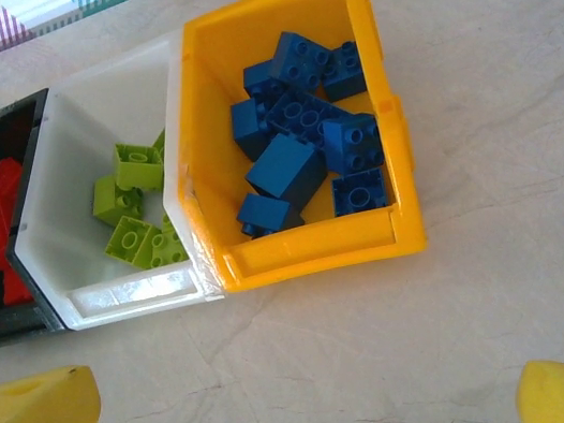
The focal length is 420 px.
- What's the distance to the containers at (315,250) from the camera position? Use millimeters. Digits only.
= 231
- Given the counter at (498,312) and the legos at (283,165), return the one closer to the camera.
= counter
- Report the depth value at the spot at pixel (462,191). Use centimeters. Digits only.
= 25.1
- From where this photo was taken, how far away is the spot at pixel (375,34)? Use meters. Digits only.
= 0.235
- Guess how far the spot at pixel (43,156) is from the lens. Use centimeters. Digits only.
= 30.0
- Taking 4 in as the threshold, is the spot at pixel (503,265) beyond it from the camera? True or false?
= True.
